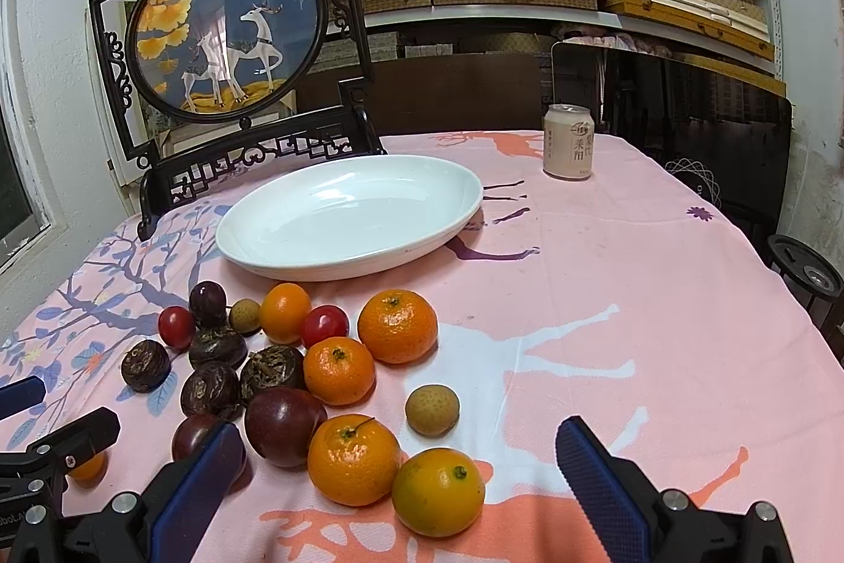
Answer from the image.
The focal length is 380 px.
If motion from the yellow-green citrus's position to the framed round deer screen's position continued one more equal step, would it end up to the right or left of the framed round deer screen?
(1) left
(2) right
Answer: (1) left
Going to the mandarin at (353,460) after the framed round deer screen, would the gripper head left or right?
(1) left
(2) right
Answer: (2) right
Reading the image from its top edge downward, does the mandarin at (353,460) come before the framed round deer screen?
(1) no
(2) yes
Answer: (1) no
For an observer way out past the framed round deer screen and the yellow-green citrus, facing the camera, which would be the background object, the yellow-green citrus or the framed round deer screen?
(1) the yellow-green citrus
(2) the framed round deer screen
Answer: (1) the yellow-green citrus
